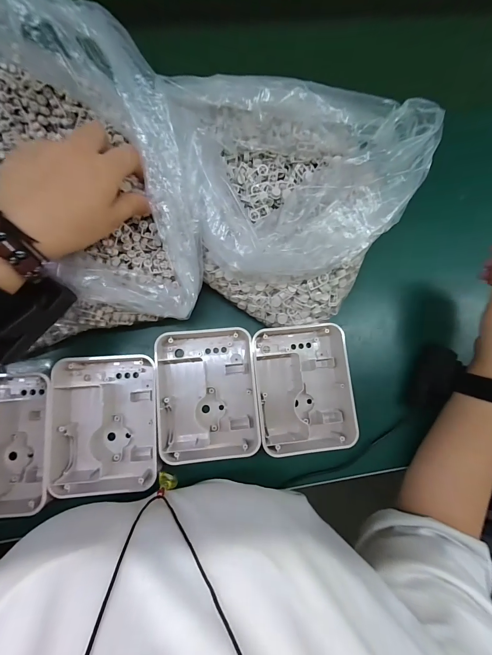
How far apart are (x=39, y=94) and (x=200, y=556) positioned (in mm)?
402

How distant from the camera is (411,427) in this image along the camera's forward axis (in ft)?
1.111

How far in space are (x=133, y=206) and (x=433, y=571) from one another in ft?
1.270

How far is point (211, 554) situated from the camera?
0.188m

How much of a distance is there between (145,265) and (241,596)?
10.02 inches

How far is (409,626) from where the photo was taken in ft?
0.618

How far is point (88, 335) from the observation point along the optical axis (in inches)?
14.07

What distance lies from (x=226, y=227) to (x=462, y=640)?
0.330 meters

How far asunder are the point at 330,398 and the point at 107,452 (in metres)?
0.247

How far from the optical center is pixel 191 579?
0.566ft

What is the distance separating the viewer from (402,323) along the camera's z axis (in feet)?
1.207

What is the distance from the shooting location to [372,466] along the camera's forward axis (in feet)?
1.136

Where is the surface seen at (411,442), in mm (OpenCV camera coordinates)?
(187, 131, 339)

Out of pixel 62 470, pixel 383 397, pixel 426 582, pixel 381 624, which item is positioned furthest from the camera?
pixel 383 397

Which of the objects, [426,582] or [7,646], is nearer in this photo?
[7,646]

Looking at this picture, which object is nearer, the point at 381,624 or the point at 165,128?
the point at 381,624

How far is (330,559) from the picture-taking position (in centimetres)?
21.1

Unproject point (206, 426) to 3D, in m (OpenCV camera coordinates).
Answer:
(-0.043, 0.108, 0.327)

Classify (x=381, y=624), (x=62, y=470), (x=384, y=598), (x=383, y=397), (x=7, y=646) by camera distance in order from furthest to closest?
(x=383, y=397)
(x=62, y=470)
(x=384, y=598)
(x=381, y=624)
(x=7, y=646)

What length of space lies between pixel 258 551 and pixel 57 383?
0.235 m

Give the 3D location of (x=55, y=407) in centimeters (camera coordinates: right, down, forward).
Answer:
(-18.2, 7.7, 28.6)

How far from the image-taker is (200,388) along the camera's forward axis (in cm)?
33.5

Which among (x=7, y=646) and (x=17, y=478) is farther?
(x=17, y=478)
